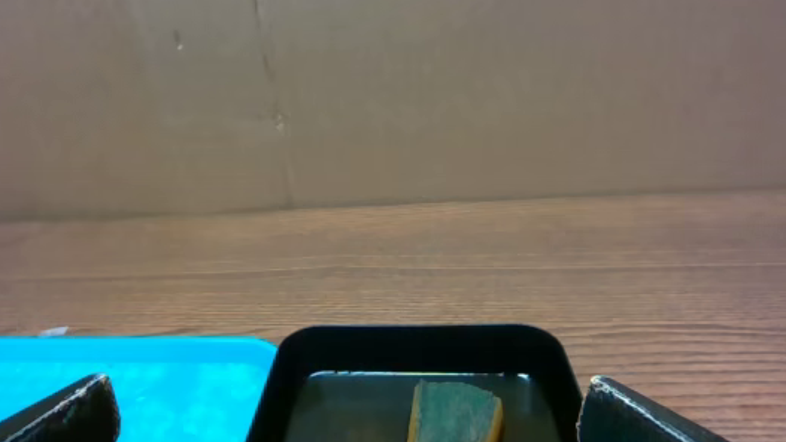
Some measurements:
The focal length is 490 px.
**Question:** how much left or right till im lined up with the sponge
In centimeters, please. Format: JSON Positive means right.
**Answer:** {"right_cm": 6.0}

**Question:** Moving forward 16 centimeters along where it's aimed, does the hand stay short of the sponge? Format: JSON
**Answer:** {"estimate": false}

**Question:** In the end effector frame, what up/down move lines me up with the sponge in centimeters? Format: JSON Positive means down.
**Answer:** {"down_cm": 14.5}

